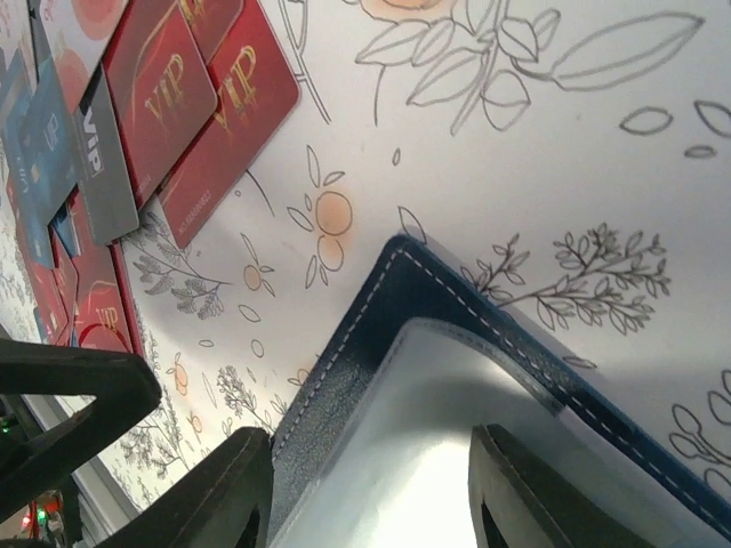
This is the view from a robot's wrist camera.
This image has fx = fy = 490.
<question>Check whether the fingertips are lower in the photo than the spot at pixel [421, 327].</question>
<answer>Yes.</answer>
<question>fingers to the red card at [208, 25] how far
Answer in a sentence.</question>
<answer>The distance from the fingertips to the red card at [208, 25] is 12.4 cm.</answer>
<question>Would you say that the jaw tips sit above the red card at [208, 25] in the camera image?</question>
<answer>No.</answer>
